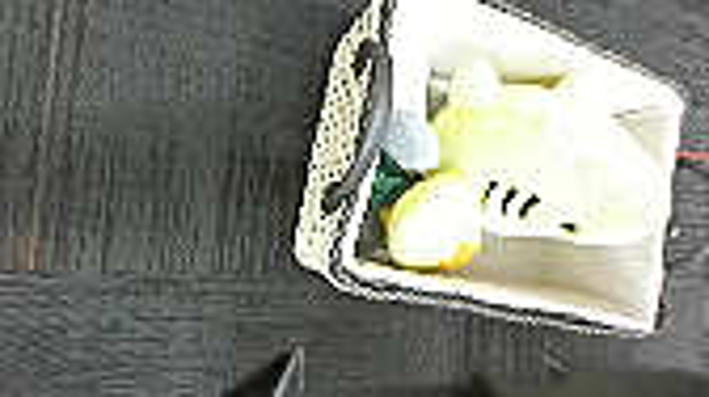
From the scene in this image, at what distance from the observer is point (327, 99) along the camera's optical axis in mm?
454

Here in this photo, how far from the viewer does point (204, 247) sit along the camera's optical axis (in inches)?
17.03

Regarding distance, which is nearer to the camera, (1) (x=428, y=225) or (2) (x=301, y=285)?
(1) (x=428, y=225)

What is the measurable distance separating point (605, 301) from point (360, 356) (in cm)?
30.8

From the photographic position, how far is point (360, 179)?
0.943ft

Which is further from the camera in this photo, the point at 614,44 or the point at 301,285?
the point at 614,44

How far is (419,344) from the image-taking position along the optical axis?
0.531 m

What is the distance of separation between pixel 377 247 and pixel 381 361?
0.160m

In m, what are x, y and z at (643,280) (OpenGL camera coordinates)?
(0.338, -0.083, -0.432)

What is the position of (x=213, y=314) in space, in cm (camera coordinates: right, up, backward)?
(-15.7, -12.2, -43.6)

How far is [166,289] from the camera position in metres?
0.419

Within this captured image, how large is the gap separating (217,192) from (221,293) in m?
0.118

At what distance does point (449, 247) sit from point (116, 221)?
35.2cm

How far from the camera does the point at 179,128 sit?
42.2cm

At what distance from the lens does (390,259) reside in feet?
1.593

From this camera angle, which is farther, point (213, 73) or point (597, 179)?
point (213, 73)

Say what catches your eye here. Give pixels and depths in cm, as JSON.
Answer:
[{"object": "floor", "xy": [145, 158], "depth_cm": 41.1}, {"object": "basket", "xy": [348, 221], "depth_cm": 30.8}, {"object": "yellow plush toy", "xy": [508, 183], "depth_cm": 32.2}]

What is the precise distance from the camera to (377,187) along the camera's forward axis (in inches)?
15.82
